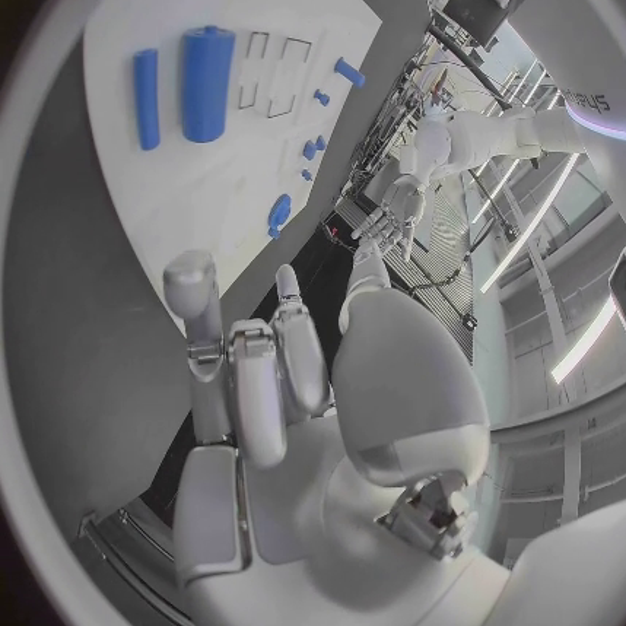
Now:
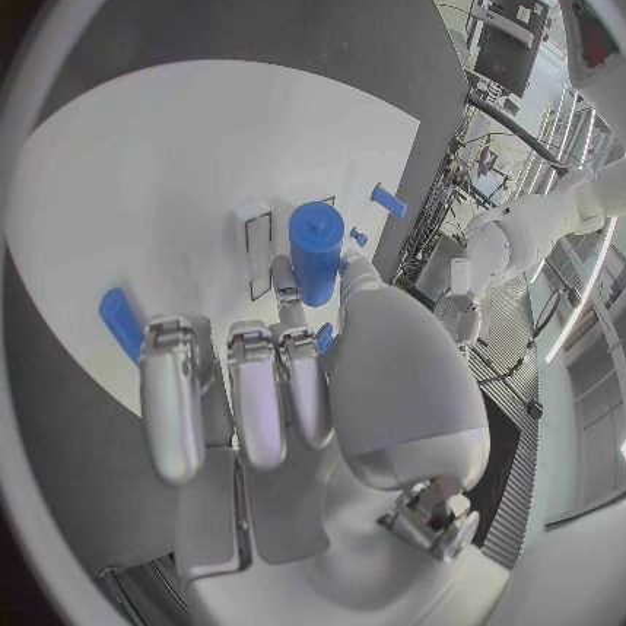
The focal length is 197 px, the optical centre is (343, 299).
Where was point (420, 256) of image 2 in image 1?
[370, 168]
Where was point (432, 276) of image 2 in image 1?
[380, 190]
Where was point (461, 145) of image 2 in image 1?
[417, 67]
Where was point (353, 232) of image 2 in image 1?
[317, 93]
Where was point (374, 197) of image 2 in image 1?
[337, 68]
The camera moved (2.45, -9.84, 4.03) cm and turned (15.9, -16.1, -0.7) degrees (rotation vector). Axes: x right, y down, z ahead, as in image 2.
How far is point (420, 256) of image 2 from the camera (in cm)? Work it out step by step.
In image 1: (370, 168)
Lens distortion: too large to triangulate
Estimated depth ≈ 92.3 cm
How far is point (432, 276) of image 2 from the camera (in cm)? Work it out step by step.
In image 1: (380, 190)
Lens distortion: too large to triangulate
Estimated depth ≈ 92.0 cm
